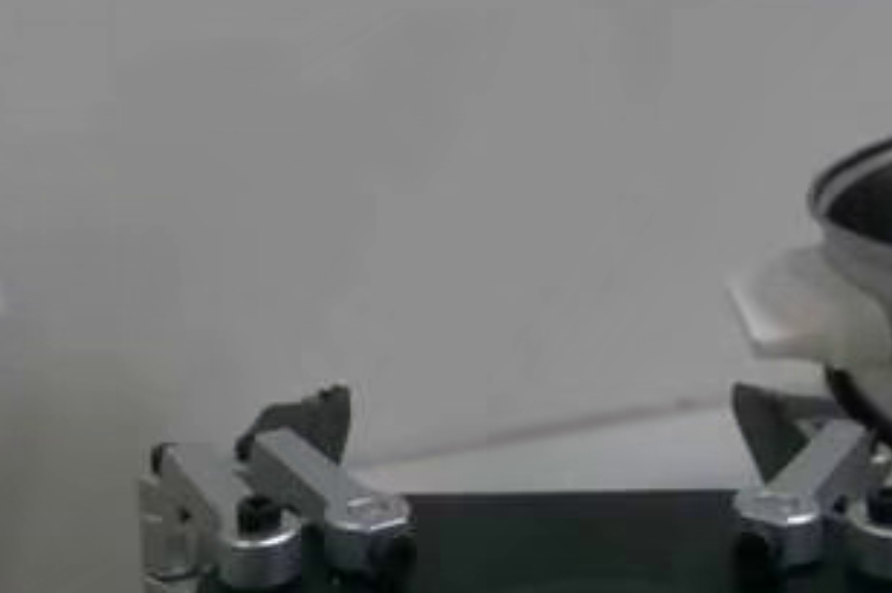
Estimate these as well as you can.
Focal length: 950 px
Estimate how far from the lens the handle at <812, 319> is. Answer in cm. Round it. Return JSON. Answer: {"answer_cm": 32}
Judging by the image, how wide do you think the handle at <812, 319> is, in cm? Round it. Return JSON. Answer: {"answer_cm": 4}
